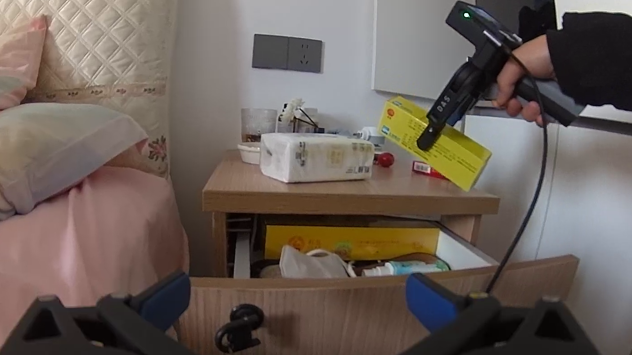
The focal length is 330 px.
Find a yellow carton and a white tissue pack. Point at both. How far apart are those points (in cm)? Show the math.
Yellow carton: at (458, 156), depth ~ 39.9 cm
White tissue pack: at (287, 156), depth ~ 40.3 cm
Offset in the image plane ~ 22.1 cm
Depth offset = 40.3 - 39.9 = 0.4 cm
Distance = sqrt(offset in the image plane**2 + depth offset**2) = sqrt(22.1**2 + 0.4**2) = 22.1 cm
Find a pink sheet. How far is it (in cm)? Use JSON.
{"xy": [113, 234], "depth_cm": 30.6}
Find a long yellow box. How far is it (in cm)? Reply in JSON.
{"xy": [350, 242], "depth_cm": 45.8}
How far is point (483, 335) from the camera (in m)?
0.075
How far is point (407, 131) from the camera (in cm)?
43.8
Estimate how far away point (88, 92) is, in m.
0.544
